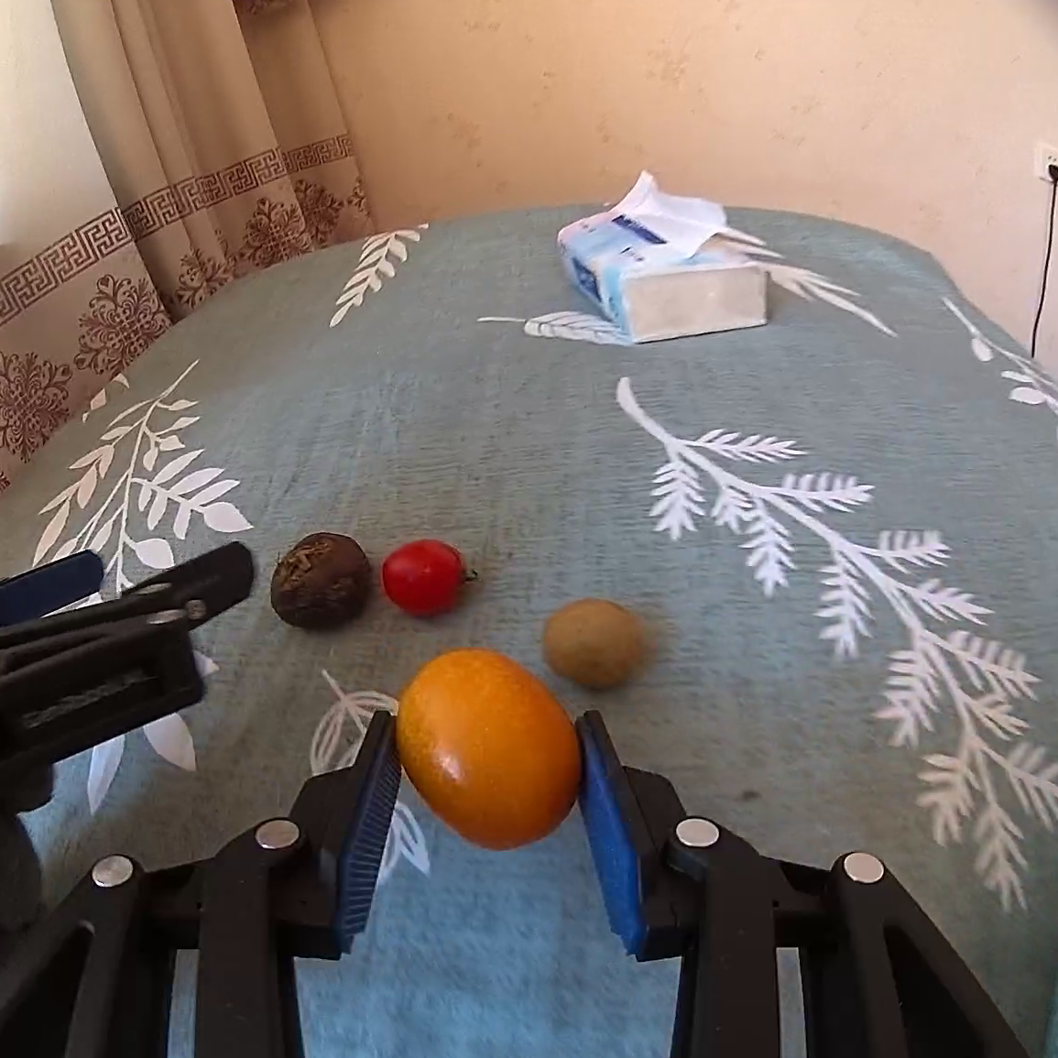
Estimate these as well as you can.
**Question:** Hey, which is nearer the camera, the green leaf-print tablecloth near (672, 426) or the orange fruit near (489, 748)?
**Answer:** the orange fruit

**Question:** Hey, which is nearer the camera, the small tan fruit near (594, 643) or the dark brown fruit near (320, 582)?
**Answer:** the small tan fruit

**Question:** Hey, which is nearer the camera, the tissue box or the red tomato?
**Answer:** the red tomato

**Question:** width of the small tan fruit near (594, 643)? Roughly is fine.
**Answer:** 3 cm

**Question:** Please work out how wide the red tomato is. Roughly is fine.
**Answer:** 3 cm

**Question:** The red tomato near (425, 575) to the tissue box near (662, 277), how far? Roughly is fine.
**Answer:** 21 cm

